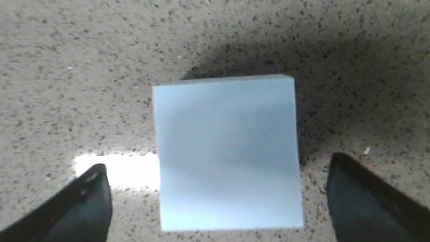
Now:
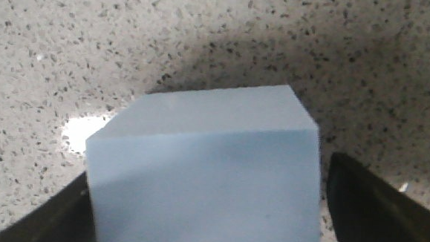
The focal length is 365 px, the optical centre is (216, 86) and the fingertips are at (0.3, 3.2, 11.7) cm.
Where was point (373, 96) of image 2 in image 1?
[341, 82]
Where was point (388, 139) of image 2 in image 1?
[353, 114]
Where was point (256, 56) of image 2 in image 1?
[258, 53]
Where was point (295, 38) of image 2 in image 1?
[285, 42]
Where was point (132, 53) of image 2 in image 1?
[171, 51]
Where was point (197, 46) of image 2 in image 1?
[217, 47]
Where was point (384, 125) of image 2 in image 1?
[350, 103]
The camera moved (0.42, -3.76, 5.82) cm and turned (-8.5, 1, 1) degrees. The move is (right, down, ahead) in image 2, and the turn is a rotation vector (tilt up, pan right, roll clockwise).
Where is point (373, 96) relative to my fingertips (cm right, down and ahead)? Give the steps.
Match in image 1: (341, 82)
Lens distortion: small
Corrected for the turn = (341, 82) rotated by (8.5, -1, -1) degrees = (335, 25)
Parallax in y = 25 - 96 = -71 px
Pixels from centre = 25 - 86 = -61 px
Depth = (focal length * move down - pixels from centre * move ahead) / parallax = (365 * (-3.76) - (-61) * 5.82) / (-71) = (-1372.4 - (-355.02)) / (-71) = -1017.38 / (-71) = 14.3 cm
Right of the camera = (x - centre x) * depth / focal length = (373 - 216) * 14.3 / 365 = 6.2 cm
Down from the camera = (y - centre y) * depth / focal length = (96 - 86) * 14.3 / 365 = 0.4 cm
From the fingertips = (right, down, depth) - fingertips = (6.2, 0.4, 14.3) - (0.3, 3.2, 11.7) = (5.9, -2.8, 2.6) cm
Would the fingertips close on that exact spot? no
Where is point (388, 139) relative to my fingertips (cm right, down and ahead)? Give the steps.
Match in image 1: (353, 114)
Lens distortion: small
Corrected for the turn = (353, 114) rotated by (8.5, -1, -1) degrees = (346, 57)
Parallax in y = 57 - 139 = -82 px
Pixels from centre = 57 - 86 = -29 px
Depth = (focal length * move down - pixels from centre * move ahead) / parallax = (365 * (-3.76) - (-29) * 5.82) / (-82) = (-1372.4 - (-168.78)) / (-82) = -1203.62 / (-82) = 14.7 cm
Right of the camera = (x - centre x) * depth / focal length = (388 - 216) * 14.7 / 365 = 6.9 cm
Down from the camera = (y - centre y) * depth / focal length = (139 - 86) * 14.7 / 365 = 2.1 cm
From the fingertips = (right, down, depth) - fingertips = (6.9, 2.1, 14.7) - (0.3, 3.2, 11.7) = (6.6, -1.1, 3.0) cm
Would the fingertips close on that exact spot? no
